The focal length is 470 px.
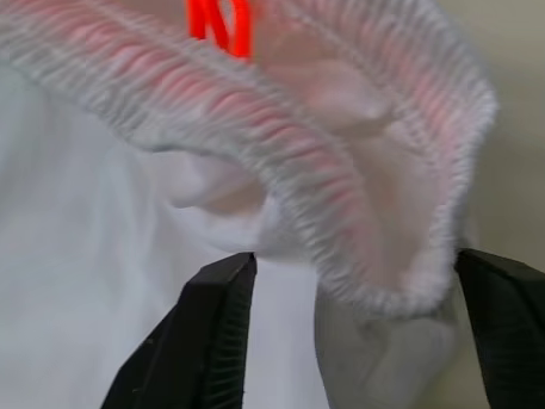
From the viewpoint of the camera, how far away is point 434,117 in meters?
0.082

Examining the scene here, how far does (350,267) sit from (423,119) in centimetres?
3.1

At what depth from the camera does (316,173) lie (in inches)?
2.77

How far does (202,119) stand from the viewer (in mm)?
76

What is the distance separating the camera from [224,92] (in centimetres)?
7.4

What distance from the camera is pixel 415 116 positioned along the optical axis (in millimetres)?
85

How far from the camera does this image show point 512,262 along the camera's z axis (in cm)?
7.6

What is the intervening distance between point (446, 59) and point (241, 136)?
0.039m

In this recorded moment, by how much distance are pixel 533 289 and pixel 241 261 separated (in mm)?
46

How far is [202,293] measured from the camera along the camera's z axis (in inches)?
2.81

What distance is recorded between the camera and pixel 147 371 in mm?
67

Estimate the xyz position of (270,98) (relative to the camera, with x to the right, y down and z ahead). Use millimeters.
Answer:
(0, -16, 74)

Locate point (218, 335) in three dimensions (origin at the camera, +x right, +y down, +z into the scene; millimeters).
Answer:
(-7, 18, 66)

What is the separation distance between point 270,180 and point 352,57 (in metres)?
0.037

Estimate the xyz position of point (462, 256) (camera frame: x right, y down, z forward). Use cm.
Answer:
(3.1, 0.9, 7.5)

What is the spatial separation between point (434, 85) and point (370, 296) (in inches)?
1.52

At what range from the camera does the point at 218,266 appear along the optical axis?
2.95 inches

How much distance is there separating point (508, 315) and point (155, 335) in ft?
0.173
